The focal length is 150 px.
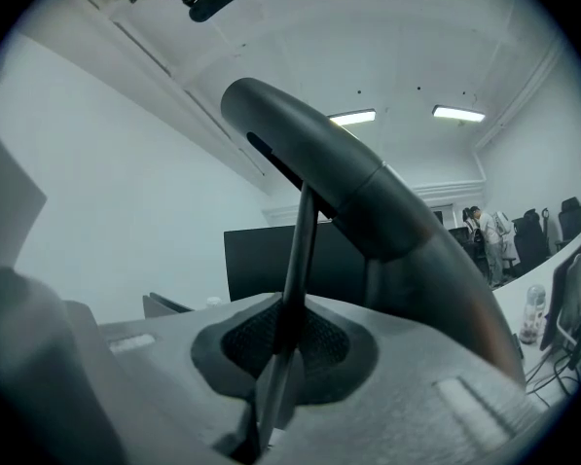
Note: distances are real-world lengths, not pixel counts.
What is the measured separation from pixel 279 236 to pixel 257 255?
86 millimetres

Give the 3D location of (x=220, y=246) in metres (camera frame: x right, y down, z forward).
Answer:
(-0.883, 0.186, 1.746)

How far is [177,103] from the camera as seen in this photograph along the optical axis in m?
1.26

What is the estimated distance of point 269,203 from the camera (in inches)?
134.90

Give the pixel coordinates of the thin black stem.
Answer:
[298, 261]

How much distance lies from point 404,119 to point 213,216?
12.337 feet

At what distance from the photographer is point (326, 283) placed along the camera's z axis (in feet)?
1.22

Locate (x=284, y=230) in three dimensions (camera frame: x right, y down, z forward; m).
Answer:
(-0.016, -0.006, 0.396)

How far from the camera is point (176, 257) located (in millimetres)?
1163

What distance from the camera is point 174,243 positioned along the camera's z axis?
45.77 inches

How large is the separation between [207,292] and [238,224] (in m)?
1.11

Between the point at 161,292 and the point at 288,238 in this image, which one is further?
the point at 161,292

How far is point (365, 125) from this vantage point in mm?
2249

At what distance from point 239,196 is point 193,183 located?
95.9cm

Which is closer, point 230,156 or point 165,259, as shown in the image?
point 165,259

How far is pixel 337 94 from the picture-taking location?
1.77 m

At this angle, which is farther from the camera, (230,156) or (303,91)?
(230,156)

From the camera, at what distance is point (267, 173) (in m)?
3.53
